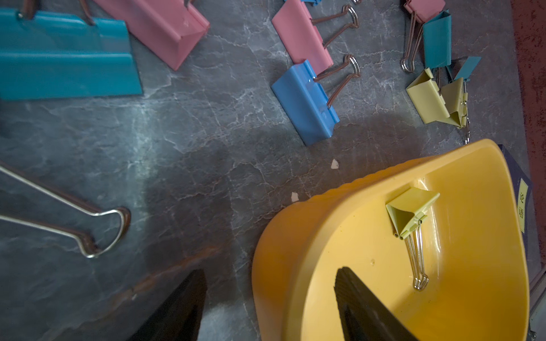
Query: To push the teal binder clip near [436, 29] toward the blue clip near [63, 57], should I put my hand on the left or right side of the teal binder clip near [436, 29], as seen from the camera?
(1) right
(2) left
Result: 1
Query: So that the arms' paths don't cross, which object should the left-hand arm in the image handle, the teal binder clip near [436, 29] or the pink clip near [169, 27]?
(1) the teal binder clip
(2) the pink clip
Result: 2
Query: If the pink clip near [169, 27] and the blue clip near [63, 57] traded places, would the blue clip near [63, 57] then be on the left or right of the pink clip near [169, 27] in the photo?
(1) right
(2) left
Result: 1
Query: Making a collage where they overlap and the real depth order is kept, which of the blue clip near [63, 57] or the teal binder clip near [436, 29] goes behind?
(1) the blue clip
(2) the teal binder clip
Result: 2
